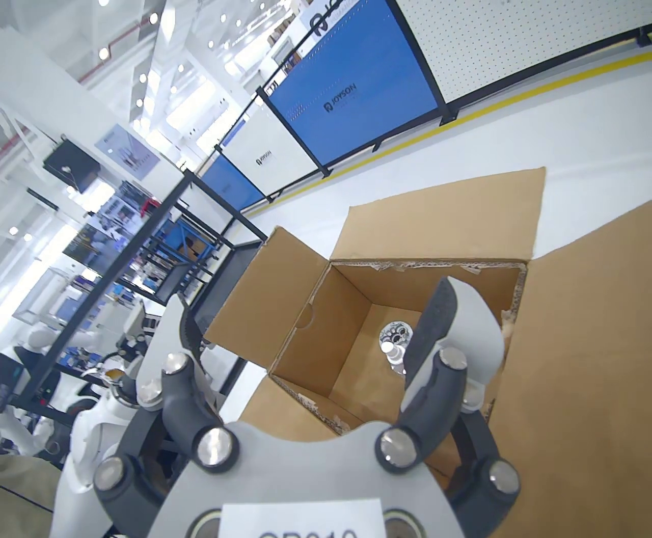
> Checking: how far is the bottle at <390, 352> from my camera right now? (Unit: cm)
38.0 centimetres
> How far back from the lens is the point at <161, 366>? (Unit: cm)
8.1 centimetres
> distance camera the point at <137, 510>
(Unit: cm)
5.4 centimetres
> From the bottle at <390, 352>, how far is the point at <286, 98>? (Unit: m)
2.846 metres
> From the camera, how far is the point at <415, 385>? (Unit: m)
0.078 metres
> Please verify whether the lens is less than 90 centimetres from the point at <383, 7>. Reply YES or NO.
NO
